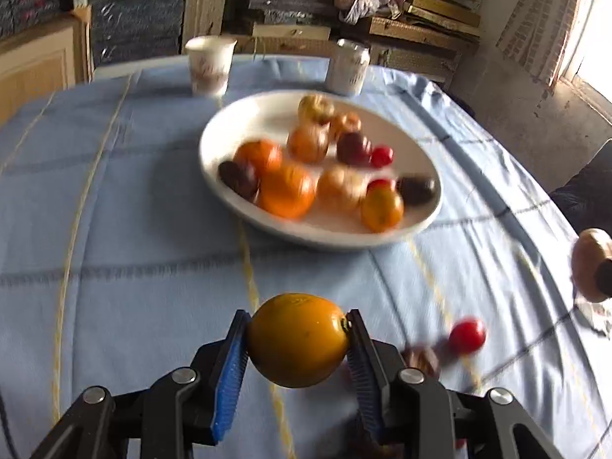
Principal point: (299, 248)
(1) Suppose the camera sits at the origin with axes x right, y down, z forward. Where, in m, is the paper cup?
Solution: (-0.121, -0.263, 0.348)
